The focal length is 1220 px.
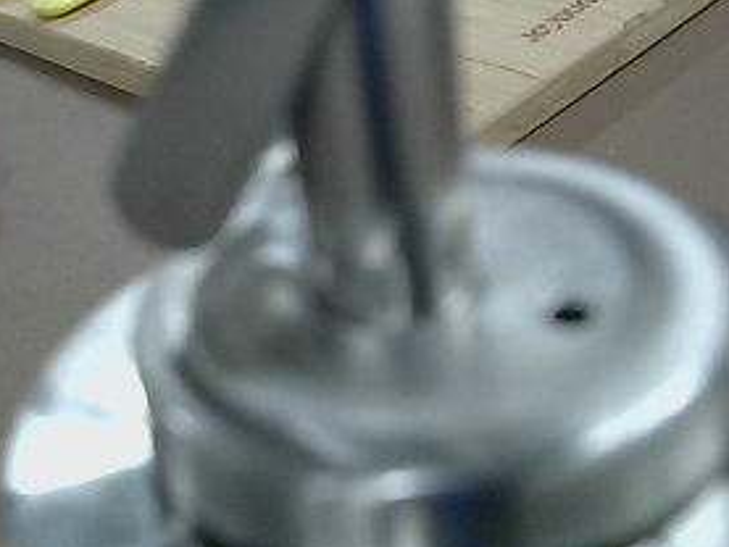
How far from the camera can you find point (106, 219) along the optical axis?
40.4 centimetres

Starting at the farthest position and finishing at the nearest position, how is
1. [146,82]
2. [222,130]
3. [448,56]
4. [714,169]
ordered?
[146,82]
[714,169]
[448,56]
[222,130]

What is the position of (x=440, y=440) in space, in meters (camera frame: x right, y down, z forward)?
(0.011, 0.023, 0.170)

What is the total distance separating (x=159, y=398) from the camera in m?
0.182

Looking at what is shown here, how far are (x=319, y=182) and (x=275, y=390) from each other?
0.031 meters

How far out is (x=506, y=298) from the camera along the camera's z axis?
0.189 meters

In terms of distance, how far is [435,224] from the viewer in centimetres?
17.6

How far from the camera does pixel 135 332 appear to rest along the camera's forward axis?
197mm

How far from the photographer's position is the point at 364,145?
0.546 ft

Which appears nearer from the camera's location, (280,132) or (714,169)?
(280,132)

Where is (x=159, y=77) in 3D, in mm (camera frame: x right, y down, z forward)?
(-25, -24, 150)

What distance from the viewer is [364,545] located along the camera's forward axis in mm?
167

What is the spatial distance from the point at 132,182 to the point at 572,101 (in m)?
0.299

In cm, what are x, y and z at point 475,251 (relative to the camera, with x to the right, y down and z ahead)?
(1.7, -0.3, 19.1)

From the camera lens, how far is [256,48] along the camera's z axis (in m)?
0.145

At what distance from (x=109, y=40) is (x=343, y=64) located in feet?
1.150

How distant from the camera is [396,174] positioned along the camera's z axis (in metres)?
0.169

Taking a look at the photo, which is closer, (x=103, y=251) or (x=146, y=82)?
(x=103, y=251)

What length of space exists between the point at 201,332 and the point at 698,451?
0.255 ft

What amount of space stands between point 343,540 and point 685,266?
0.073 m

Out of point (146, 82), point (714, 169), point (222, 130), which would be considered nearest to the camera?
point (222, 130)

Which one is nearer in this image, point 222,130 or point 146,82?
point 222,130

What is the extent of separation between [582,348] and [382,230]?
0.036 m
